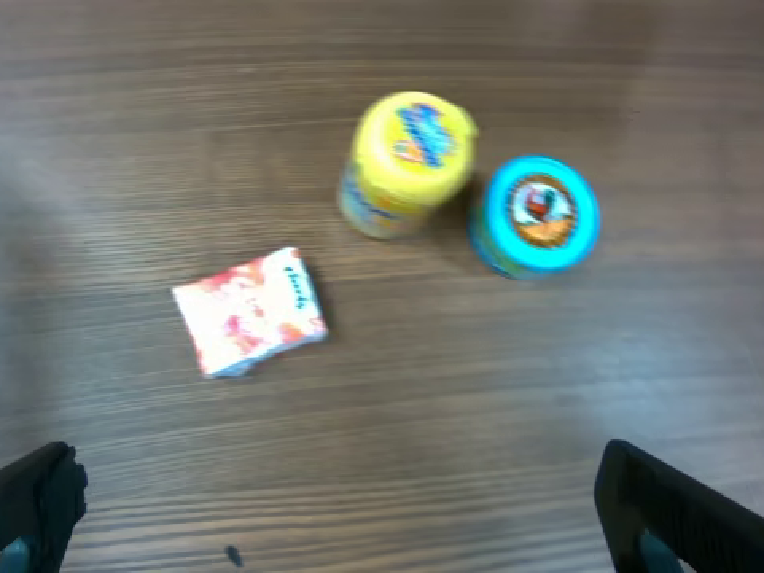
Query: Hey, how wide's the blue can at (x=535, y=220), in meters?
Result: 0.074
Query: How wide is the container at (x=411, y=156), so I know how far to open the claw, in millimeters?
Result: 57
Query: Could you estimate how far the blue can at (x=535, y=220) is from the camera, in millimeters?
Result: 316
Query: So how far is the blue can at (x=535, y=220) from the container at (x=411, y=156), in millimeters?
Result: 114
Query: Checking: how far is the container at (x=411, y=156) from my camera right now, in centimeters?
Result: 24.5
